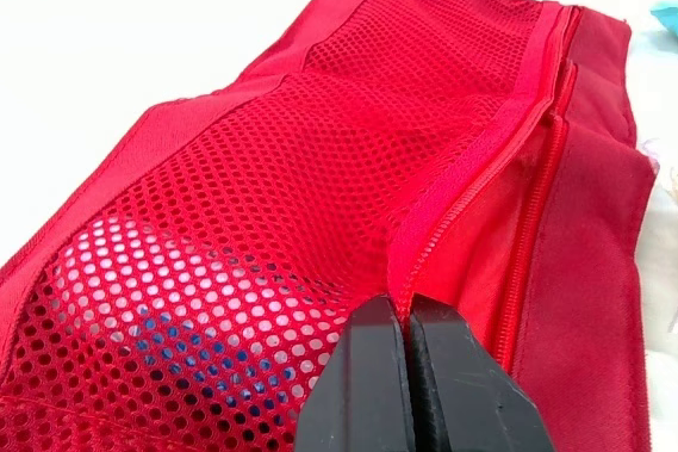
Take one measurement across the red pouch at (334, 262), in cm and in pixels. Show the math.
True size ≈ 18.6 cm
Endpoints: (9, 262), (633, 263)
Size in pixels = sqrt((633 - 9)^2 + (263 - 262)^2) = 624 px
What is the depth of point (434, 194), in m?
0.124
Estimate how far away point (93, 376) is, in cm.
10.3
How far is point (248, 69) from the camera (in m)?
0.206
